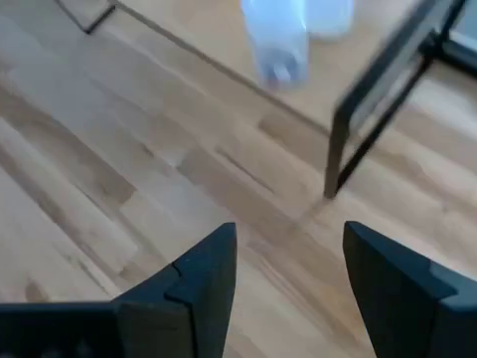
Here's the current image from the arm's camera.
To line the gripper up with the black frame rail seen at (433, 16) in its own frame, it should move 8.5 cm right and 7.8 cm up.
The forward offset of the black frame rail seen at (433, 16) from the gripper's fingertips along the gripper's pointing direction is 10.5 cm.
